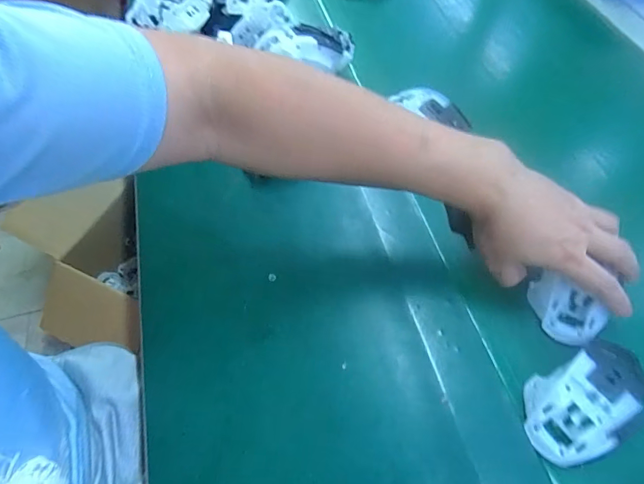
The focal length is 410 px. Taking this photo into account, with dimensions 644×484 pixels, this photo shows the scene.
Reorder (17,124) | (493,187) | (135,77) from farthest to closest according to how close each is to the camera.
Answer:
1. (493,187)
2. (135,77)
3. (17,124)

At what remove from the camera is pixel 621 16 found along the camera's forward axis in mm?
641

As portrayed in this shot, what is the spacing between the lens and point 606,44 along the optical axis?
31.29 inches

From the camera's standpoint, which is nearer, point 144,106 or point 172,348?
point 144,106

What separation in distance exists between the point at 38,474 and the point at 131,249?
912mm

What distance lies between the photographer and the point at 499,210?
0.319 meters

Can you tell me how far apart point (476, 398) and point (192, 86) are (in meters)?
0.323

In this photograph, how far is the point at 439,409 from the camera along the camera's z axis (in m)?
0.335

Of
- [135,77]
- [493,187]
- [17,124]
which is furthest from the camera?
[493,187]

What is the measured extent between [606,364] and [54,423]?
44.9cm

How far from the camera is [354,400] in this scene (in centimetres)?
34.3

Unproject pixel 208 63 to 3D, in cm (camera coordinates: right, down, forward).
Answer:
(-7.2, -11.3, 26.2)

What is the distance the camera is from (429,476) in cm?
31.1

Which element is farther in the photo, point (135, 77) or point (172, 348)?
point (172, 348)

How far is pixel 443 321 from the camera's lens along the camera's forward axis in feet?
1.224

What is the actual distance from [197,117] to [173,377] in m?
0.225

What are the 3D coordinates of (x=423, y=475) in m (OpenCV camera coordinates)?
(0.079, 0.181, 0.312)

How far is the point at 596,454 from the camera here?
304 millimetres

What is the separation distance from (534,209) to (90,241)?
1086mm

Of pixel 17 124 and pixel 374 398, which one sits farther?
pixel 374 398

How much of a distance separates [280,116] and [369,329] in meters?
0.205

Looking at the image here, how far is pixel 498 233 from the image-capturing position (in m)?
0.333

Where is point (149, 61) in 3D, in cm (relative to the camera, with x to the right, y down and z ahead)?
(-9.9, -10.3, 23.7)
